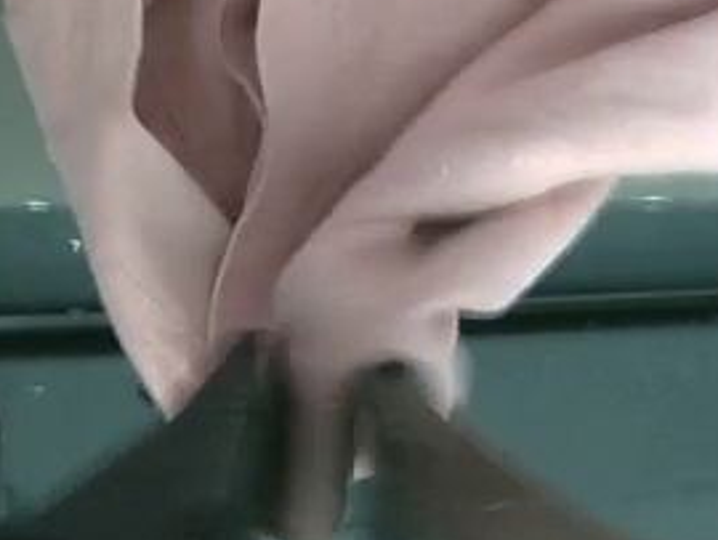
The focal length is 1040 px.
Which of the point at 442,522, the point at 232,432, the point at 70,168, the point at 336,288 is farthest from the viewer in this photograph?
the point at 70,168

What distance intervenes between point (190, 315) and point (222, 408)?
6.4 cm

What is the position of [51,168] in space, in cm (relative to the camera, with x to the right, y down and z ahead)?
(-7.1, -2.3, 23.7)

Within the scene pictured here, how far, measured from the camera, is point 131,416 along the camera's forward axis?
0.886 ft

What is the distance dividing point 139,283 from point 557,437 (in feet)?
0.63

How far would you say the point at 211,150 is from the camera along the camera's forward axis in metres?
0.20

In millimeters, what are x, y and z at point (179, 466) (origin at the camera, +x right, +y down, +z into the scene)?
(-16, 17, 92)

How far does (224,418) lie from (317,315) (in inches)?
1.66

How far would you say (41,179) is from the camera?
237 mm

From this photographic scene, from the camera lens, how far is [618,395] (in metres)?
0.33

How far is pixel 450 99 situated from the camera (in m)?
0.20

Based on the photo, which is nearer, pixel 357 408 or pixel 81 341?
pixel 357 408

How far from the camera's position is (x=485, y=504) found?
84 millimetres

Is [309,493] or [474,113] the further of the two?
[474,113]

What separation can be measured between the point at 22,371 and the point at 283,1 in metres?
0.12

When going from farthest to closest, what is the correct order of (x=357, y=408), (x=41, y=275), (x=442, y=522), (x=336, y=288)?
1. (x=41, y=275)
2. (x=336, y=288)
3. (x=357, y=408)
4. (x=442, y=522)

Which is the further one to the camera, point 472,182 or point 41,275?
point 41,275

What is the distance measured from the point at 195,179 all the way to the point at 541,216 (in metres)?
0.06

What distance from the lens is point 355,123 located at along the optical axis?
199 millimetres

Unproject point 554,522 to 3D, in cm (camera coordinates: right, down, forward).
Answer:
(1.5, 1.9, 8.0)

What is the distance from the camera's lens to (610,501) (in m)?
0.35

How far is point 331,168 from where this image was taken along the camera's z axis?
0.19m

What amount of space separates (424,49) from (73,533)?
0.507ft
